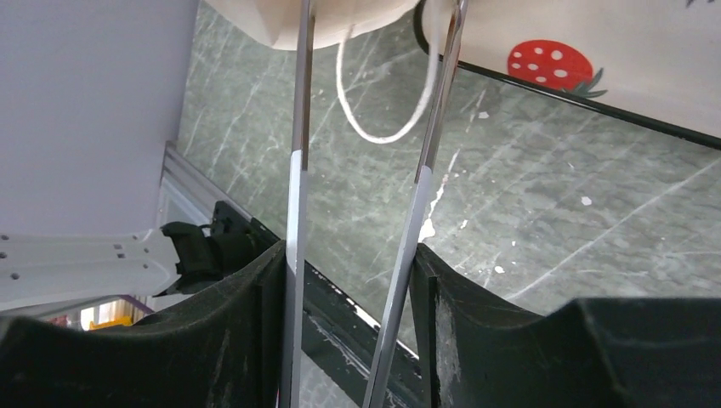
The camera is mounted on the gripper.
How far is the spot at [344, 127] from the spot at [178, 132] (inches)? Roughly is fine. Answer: ~17 inches
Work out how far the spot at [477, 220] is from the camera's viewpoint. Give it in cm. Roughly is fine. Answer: It's 35 centimeters away.
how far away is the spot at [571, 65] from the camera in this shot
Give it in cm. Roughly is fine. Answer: It's 29 centimeters away.
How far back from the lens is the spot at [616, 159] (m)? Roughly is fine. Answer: Close to 0.28 meters.
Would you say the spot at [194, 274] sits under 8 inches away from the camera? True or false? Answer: False.
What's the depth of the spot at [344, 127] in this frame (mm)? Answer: Roughly 432 millimeters.
